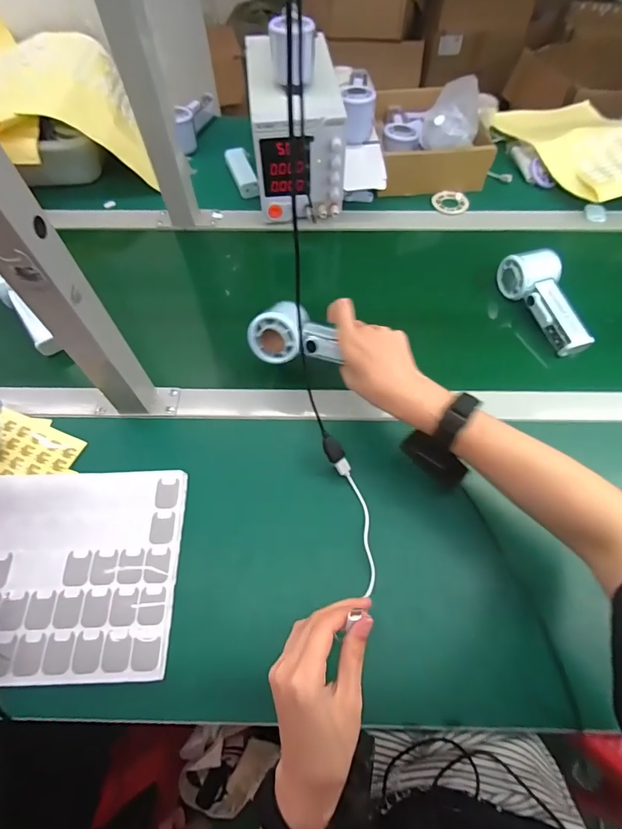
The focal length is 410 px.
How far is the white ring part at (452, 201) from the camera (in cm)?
68.4
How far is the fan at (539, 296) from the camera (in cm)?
53.9
